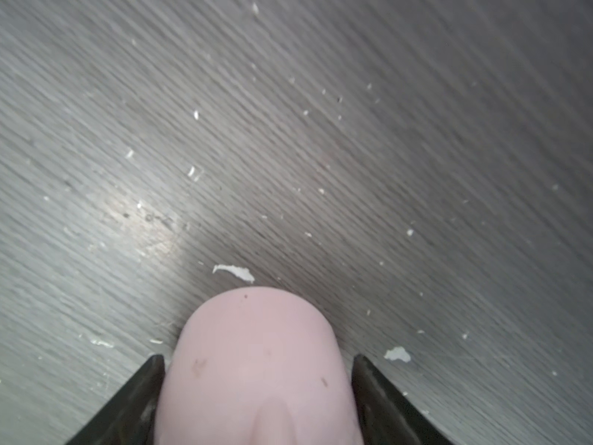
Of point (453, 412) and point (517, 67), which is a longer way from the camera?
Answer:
My answer is point (453, 412).
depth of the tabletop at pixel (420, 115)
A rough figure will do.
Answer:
That's 88 mm.
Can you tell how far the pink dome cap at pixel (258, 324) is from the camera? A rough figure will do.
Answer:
It's roughly 78 mm from the lens.
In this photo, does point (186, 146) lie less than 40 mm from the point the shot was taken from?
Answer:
no
